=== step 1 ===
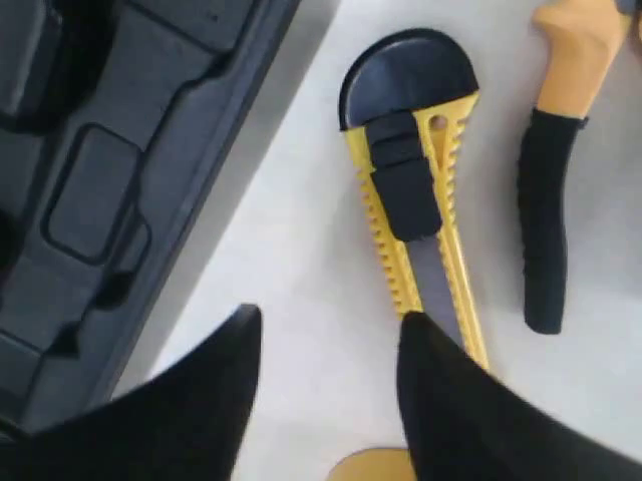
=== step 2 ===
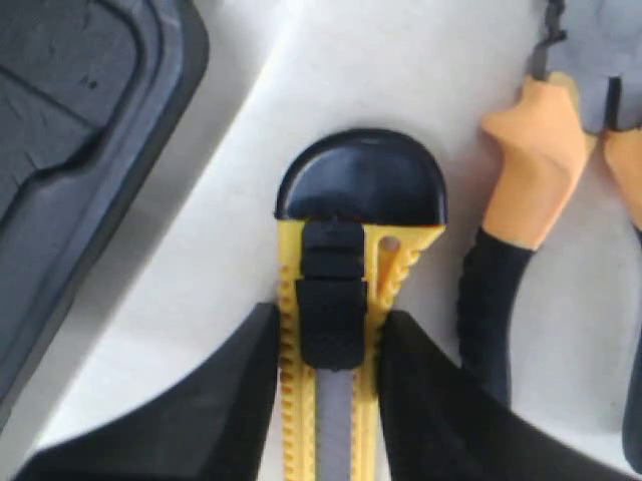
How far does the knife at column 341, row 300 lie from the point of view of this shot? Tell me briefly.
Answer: The knife at column 341, row 300 sits 10.9cm from the camera.
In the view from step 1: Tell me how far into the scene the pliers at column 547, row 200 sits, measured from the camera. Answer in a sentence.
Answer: In camera coordinates, the pliers at column 547, row 200 have a depth of 13.4cm.
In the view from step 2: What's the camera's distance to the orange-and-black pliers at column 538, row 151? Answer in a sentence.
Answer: The distance between the lens and the orange-and-black pliers at column 538, row 151 is 9.4cm.
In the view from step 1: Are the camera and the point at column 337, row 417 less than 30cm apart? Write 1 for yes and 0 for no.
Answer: 1
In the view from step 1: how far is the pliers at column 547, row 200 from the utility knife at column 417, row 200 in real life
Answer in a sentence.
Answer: A string stretched from the utility knife at column 417, row 200 to the pliers at column 547, row 200 would measure 3.4cm.
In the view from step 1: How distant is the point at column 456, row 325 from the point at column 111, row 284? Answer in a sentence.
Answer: The segment joining the point at column 111, row 284 and the point at column 456, row 325 has a length of 10.6cm.
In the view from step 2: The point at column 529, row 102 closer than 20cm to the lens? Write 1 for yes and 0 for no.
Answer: 1
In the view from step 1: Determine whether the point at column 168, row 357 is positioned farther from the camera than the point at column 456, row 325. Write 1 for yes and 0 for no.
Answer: 1
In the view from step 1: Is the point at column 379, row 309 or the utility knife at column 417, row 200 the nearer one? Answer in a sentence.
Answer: Looking at the point at column 379, row 309 and the utility knife at column 417, row 200, what sits nearer the lens is the utility knife at column 417, row 200.
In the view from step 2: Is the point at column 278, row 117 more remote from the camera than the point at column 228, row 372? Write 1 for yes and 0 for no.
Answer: 1
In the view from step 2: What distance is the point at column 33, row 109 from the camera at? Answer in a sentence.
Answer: Measured from the camera, the point at column 33, row 109 is 10.5cm away.
